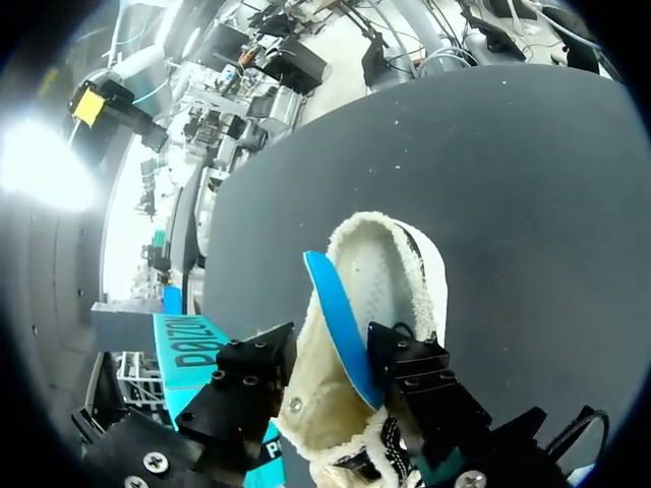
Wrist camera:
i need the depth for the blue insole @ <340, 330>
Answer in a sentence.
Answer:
The blue insole @ <340, 330> sits 100 mm from the camera.
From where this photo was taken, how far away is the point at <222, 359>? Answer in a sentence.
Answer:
From where the picture was taken, the point at <222, 359> is about 72 mm away.
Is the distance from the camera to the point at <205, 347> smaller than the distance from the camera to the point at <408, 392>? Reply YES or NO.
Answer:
NO
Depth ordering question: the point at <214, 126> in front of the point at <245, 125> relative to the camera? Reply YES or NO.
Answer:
NO
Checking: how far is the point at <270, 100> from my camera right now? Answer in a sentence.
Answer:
Relative to the camera, the point at <270, 100> sits at a depth of 1487 mm.
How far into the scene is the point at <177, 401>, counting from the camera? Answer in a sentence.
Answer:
The point at <177, 401> lies at roughly 151 mm from the camera.
